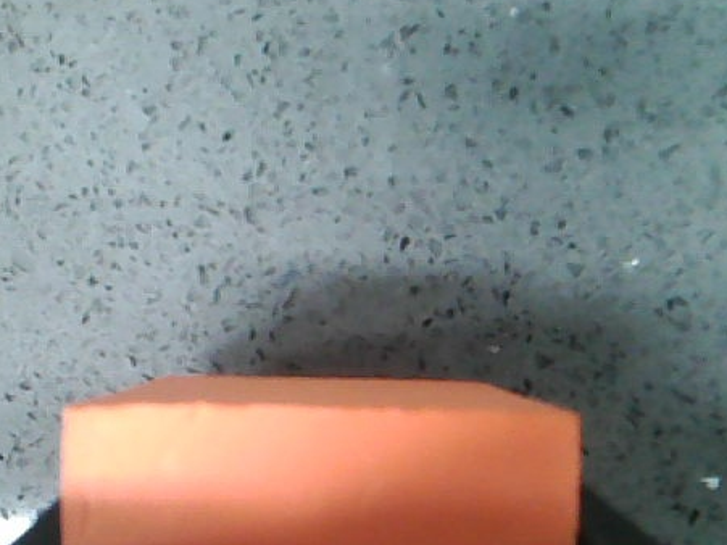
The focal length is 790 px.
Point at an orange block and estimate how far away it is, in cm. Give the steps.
Location: (278, 539)
Opposite edges: (63, 539), (576, 539)
Span in the image = 576 - 63 = 513 px
Actual span ~ 5.6 cm
Depth = focal length * actual span / span in the image = 790 * 5.6 / 513 = 8.6 cm
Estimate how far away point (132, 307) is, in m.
0.164
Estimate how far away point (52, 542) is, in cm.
8.7
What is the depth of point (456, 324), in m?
0.159
